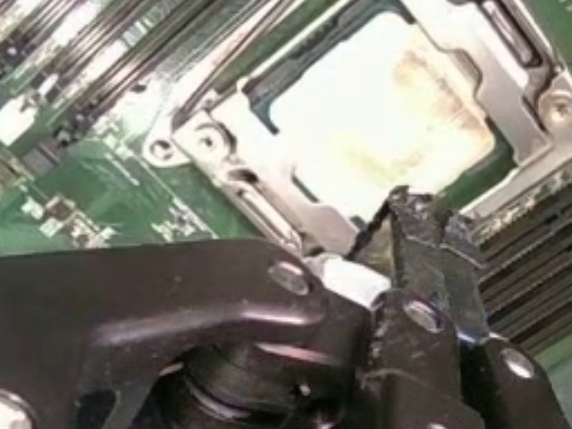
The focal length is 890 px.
Query: Say the depth of the cpu at [378, 108]. In inches, please. A rough figure will do.
Result: ~8 inches
Query: For pixel [30, 50] and pixel [103, 316], which is farther from the camera?
Result: pixel [30, 50]
Query: What's the length of the vector from pixel [103, 316] to the cpu at [378, 108]? In inches, please. A rough figure will do.
Result: ~5 inches
Query: Compared with pixel [18, 414], is pixel [65, 74] farther from the camera?
Result: yep
